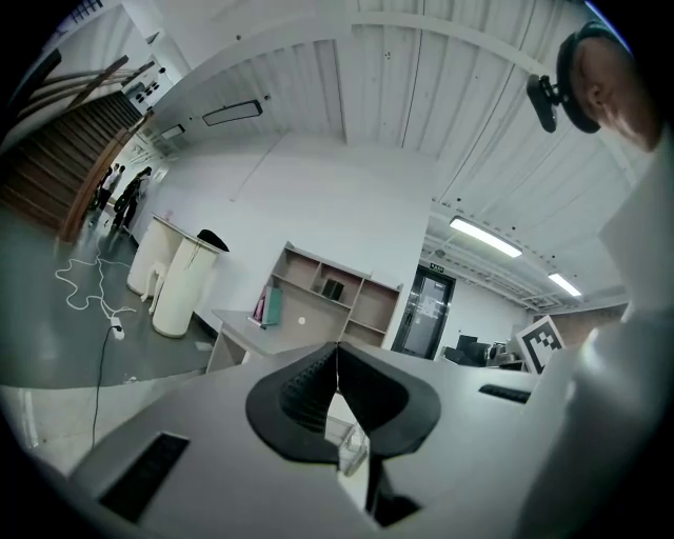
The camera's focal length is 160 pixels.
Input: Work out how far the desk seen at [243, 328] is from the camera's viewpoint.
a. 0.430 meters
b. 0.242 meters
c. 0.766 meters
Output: c
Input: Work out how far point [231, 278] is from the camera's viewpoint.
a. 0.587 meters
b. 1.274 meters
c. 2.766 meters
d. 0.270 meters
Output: b
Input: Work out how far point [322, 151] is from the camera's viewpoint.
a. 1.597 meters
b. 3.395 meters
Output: a
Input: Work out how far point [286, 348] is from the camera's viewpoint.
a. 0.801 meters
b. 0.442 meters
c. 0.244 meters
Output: a
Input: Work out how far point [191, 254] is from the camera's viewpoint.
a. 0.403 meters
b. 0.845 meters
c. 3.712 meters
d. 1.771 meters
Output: b
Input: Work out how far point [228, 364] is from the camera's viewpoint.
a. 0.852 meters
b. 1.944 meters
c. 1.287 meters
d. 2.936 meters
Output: a
